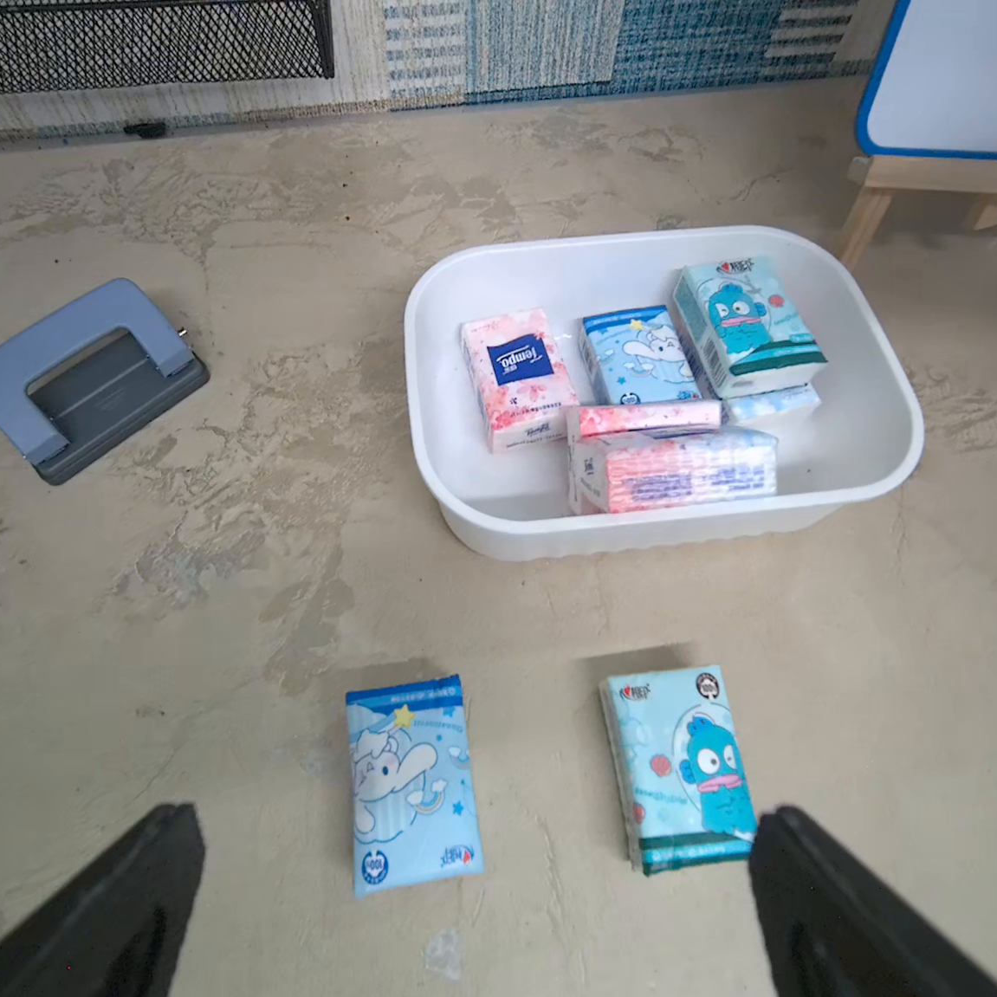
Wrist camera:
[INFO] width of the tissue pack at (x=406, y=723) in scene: 5 cm.
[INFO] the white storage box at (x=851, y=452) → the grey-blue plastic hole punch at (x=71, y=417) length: 43 cm.
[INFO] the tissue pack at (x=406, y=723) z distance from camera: 25 cm.
